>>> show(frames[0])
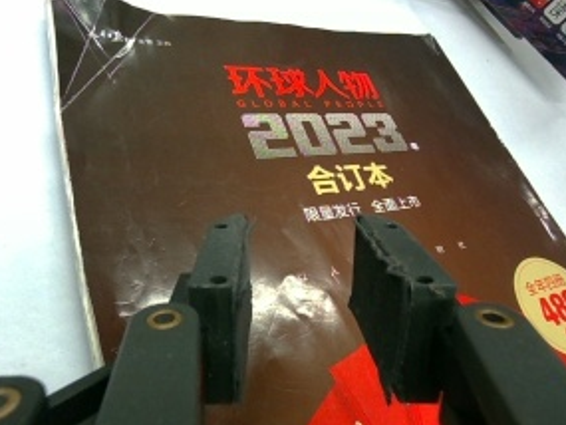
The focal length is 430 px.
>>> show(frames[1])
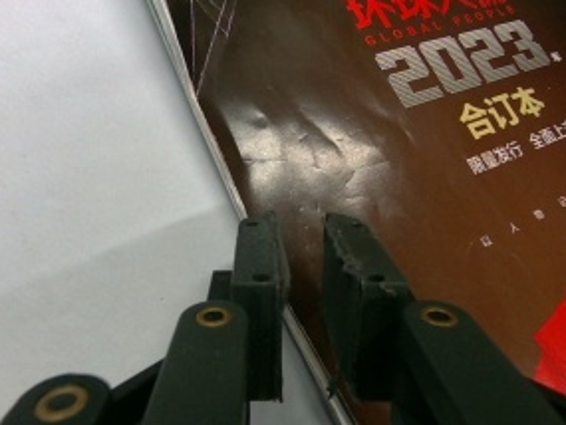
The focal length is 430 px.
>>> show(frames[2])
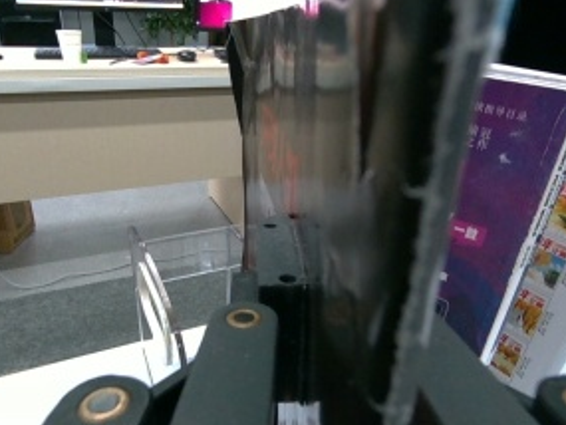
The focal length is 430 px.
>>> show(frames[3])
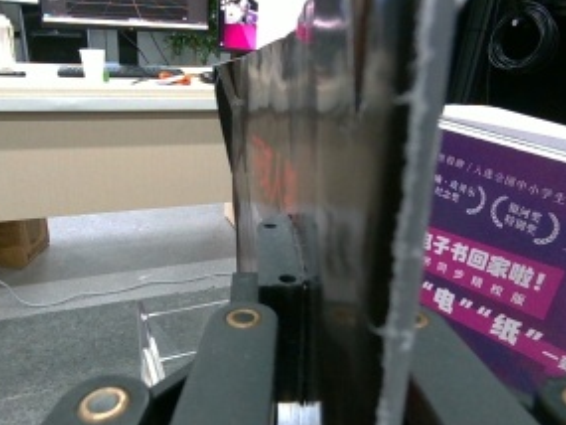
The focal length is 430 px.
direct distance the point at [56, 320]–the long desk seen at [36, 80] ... 77.6 centimetres.
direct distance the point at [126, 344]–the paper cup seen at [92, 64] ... 89.1 centimetres.
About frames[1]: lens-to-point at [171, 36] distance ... 13.4 centimetres.
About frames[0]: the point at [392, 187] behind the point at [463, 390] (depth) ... 12.1 centimetres.
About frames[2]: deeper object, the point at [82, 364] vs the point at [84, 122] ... The point at [84, 122].
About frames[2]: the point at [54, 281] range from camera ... 153.2 centimetres.
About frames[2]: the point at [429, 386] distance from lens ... 5.7 centimetres.
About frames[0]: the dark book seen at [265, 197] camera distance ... 15.9 centimetres.
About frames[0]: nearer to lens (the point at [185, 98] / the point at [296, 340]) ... The point at [296, 340].
